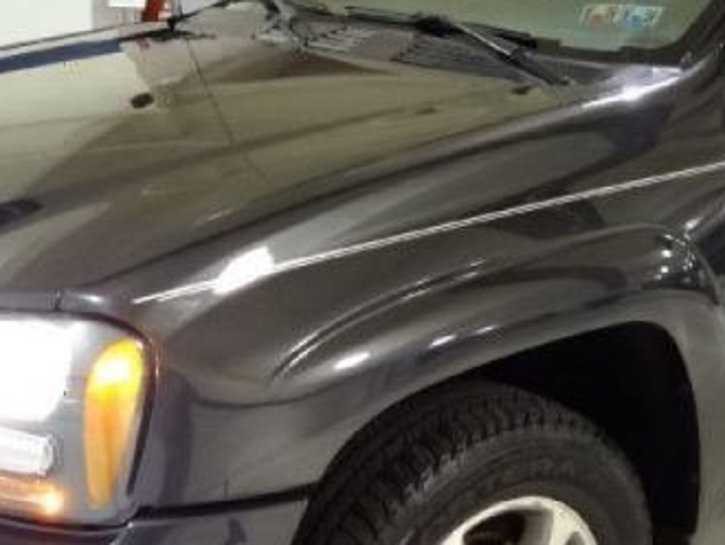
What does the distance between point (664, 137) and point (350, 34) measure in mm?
722

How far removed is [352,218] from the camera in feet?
5.31

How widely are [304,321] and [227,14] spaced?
4.56ft

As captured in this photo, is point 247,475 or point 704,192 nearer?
point 247,475

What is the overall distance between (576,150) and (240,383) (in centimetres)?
64

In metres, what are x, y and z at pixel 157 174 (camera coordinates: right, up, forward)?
(-0.26, 0.13, 1.72)

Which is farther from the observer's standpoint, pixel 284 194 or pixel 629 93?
pixel 629 93

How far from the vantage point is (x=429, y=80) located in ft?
6.78

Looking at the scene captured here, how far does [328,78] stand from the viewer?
2122 millimetres

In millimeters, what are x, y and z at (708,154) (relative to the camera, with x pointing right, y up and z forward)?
(532, 181, 1957)

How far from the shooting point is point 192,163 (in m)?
1.75

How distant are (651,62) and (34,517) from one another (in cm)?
115

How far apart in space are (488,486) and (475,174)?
1.37 ft

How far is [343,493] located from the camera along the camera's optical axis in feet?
5.37

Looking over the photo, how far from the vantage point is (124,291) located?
1.49m

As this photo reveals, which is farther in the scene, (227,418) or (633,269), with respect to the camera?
(633,269)

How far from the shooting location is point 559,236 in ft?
5.75

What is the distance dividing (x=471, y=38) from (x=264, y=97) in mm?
412

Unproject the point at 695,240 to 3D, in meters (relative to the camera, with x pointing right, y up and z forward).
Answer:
(0.50, 0.05, 1.91)

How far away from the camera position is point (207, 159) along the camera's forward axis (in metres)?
1.76

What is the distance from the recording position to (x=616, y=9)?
221cm
